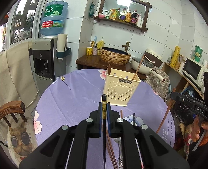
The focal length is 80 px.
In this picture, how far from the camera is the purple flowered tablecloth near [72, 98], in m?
The distance from the camera to the purple flowered tablecloth near [72, 98] is 0.357 m.
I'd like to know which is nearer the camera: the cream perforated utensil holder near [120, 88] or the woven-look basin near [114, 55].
When the cream perforated utensil holder near [120, 88] and the woven-look basin near [114, 55] are compared by distance to the camera, the closer is the cream perforated utensil holder.
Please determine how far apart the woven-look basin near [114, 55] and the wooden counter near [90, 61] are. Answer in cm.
Measured in 3D, the distance from the woven-look basin near [114, 55] to the wooden counter near [90, 61] is 26.5 cm.
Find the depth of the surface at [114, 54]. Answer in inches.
The distance between the lens and the surface at [114, 54] is 29.3 in.
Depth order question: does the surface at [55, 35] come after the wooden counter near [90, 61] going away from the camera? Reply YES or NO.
NO
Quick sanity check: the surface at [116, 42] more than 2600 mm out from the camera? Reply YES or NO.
NO
